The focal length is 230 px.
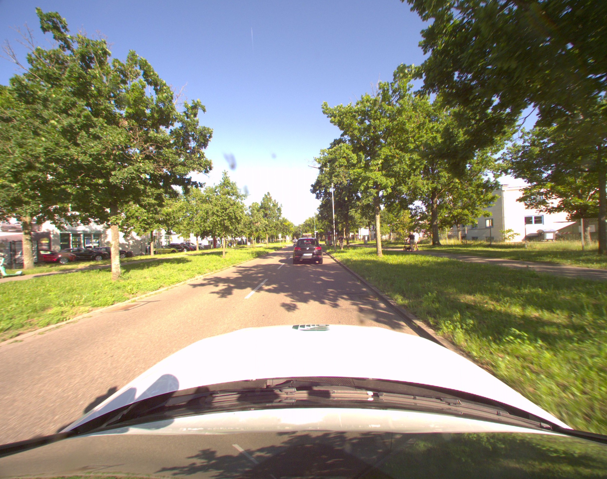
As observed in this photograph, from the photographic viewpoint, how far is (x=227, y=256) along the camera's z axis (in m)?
22.1

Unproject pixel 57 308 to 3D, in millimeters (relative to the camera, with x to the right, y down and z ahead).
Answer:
(-6432, 1782, 5841)

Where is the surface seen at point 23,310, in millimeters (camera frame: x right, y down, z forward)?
(-6960, 1755, 5559)

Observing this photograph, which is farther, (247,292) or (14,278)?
(14,278)

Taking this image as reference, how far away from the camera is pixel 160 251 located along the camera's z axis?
36.6 metres

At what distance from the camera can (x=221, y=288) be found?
7.60 m

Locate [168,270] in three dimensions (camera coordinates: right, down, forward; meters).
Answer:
(-7.89, 1.83, 12.83)

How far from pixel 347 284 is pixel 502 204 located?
103 feet

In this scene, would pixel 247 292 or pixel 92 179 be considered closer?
pixel 247 292

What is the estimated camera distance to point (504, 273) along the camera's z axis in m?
7.10

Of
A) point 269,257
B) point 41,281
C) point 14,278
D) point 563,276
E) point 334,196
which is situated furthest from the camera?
point 334,196

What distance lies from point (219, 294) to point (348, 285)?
4034 mm

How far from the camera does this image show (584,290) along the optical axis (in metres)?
4.74

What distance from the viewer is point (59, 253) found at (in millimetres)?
21731

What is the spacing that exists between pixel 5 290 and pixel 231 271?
7804 millimetres

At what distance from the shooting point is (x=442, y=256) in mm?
13300

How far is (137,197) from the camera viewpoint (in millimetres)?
10345

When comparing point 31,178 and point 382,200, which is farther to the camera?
point 382,200

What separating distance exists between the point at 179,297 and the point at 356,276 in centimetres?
615

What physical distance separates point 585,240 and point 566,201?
9899mm

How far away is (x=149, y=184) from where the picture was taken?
10.8m

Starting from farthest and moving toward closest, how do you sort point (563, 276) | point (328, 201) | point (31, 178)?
point (328, 201) > point (31, 178) > point (563, 276)

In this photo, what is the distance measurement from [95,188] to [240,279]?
735 cm
